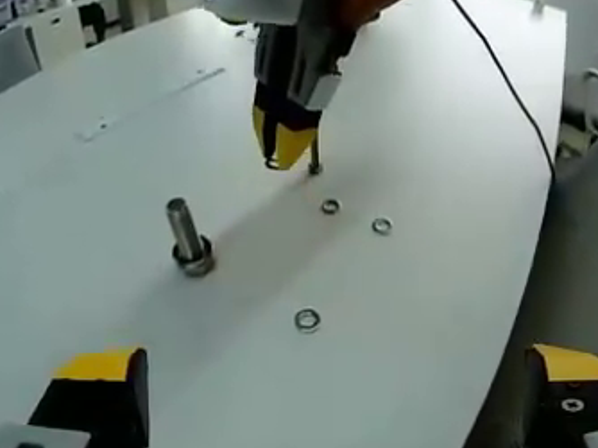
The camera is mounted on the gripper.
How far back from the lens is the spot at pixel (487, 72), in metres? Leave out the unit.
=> 0.612
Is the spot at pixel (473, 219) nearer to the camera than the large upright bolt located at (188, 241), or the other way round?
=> large upright bolt located at (188, 241)
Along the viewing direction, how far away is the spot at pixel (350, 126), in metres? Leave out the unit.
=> 0.465
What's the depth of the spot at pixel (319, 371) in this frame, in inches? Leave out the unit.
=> 9.4
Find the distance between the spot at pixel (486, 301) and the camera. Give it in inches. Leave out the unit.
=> 10.4
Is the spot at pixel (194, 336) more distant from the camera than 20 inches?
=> Nope
